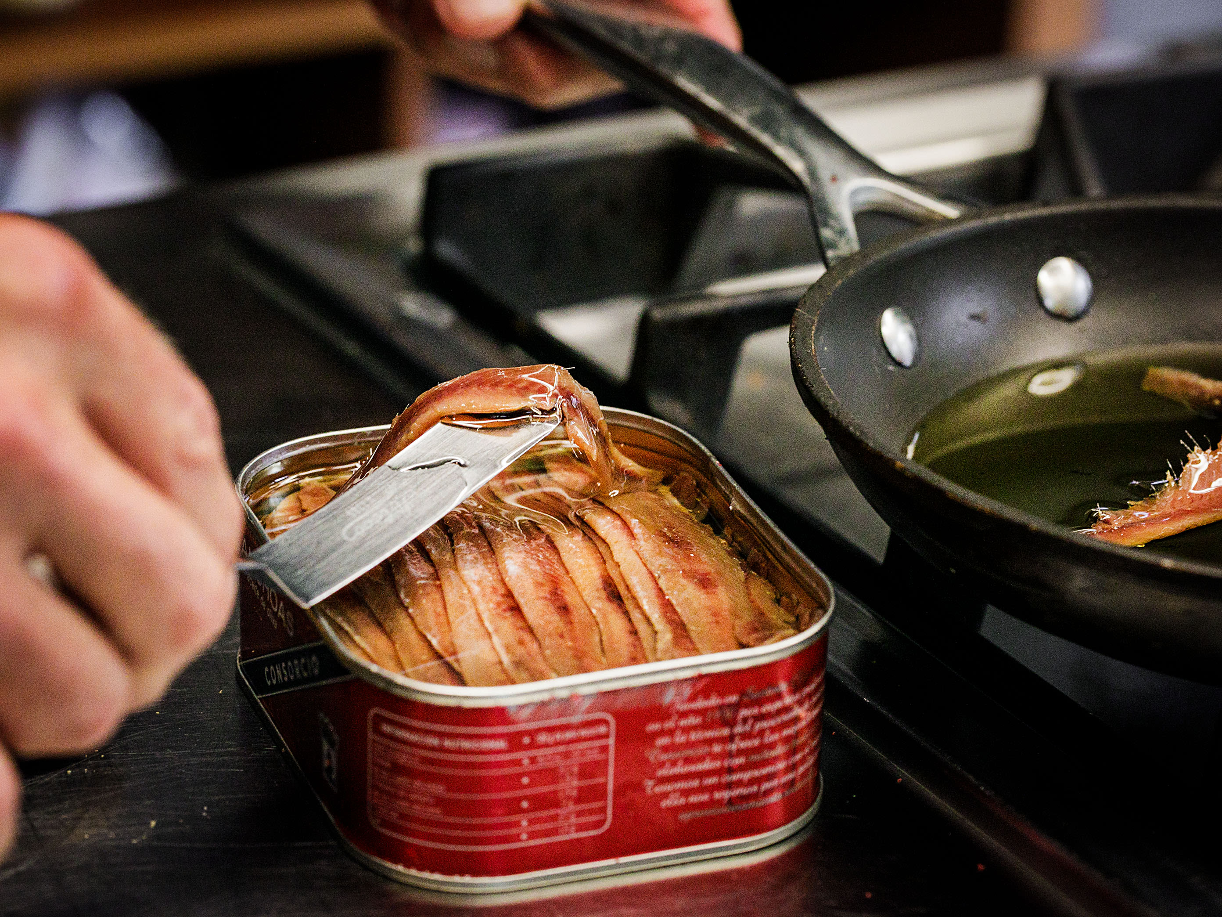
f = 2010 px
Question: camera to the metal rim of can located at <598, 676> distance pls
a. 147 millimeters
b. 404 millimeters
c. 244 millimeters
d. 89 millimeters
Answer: b. 404 millimeters

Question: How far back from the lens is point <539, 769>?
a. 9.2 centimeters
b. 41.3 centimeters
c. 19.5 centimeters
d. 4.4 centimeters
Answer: b. 41.3 centimeters

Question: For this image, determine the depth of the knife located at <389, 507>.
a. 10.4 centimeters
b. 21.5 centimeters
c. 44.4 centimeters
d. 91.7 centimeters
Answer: c. 44.4 centimeters

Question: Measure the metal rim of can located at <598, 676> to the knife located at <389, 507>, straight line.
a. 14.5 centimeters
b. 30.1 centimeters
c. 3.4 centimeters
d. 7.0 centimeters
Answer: d. 7.0 centimeters

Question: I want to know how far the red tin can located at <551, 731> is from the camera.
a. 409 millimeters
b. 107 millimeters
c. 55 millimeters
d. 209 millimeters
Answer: a. 409 millimeters

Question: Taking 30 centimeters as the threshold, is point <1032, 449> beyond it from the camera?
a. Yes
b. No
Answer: a. Yes

